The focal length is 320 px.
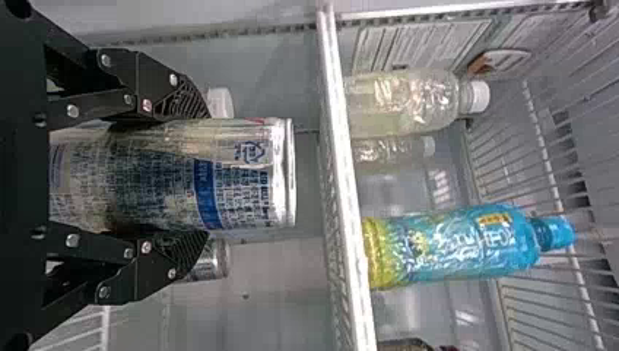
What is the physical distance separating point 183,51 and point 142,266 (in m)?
0.274

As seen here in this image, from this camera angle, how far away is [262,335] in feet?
1.716

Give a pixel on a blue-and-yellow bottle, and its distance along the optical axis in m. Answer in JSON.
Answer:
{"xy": [466, 240], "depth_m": 0.270}

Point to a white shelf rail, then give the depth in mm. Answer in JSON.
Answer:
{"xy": [343, 176], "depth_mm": 233}

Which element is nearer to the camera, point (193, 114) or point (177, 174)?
point (177, 174)

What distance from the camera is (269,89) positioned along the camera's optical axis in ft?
1.398

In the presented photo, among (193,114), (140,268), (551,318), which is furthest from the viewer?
(551,318)

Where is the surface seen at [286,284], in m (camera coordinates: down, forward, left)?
(0.187, 0.537, 0.047)

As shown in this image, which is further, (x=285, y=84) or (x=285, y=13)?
(x=285, y=84)

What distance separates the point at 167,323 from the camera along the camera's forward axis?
0.520 m

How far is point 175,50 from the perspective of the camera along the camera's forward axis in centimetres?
32.8

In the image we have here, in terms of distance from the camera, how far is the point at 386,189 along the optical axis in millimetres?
584

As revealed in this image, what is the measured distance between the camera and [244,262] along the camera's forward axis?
0.546 metres

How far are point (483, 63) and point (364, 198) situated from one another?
284 millimetres

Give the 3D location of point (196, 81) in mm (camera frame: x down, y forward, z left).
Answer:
(-114, 388, 145)

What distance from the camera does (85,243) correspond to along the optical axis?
99 mm

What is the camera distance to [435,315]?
541 millimetres

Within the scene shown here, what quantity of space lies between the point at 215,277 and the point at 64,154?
294 mm

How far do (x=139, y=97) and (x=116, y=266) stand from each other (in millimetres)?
67
